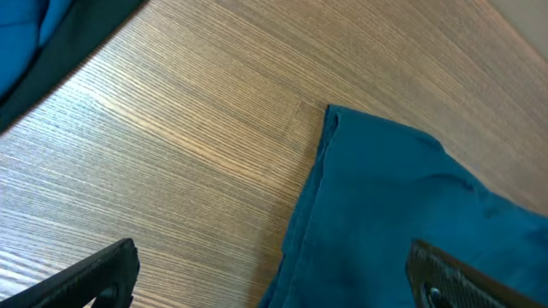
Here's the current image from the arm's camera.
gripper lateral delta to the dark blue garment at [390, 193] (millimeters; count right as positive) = +135
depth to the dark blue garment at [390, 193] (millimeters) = 321
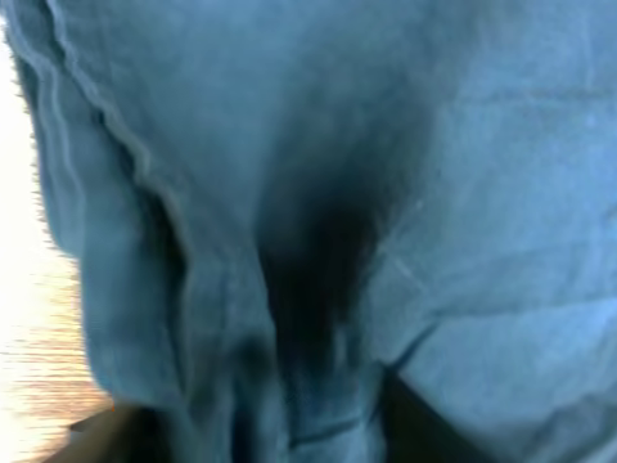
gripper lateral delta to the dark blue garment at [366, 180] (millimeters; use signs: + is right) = +30
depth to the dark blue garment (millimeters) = 136
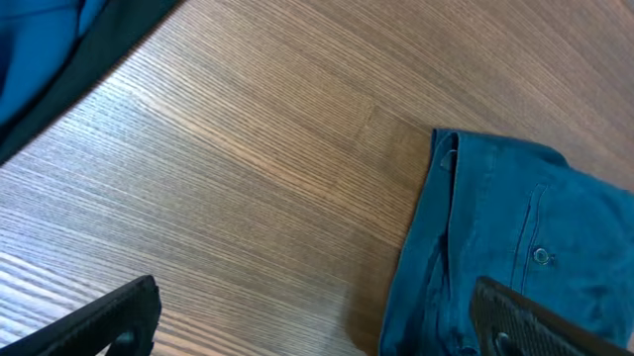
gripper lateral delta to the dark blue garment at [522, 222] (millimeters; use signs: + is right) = +189
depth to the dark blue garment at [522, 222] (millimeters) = 295
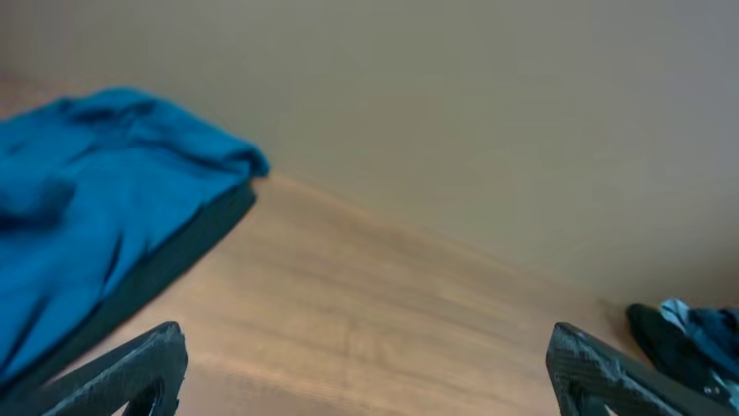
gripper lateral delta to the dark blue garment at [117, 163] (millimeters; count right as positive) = -284
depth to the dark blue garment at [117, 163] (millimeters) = 416
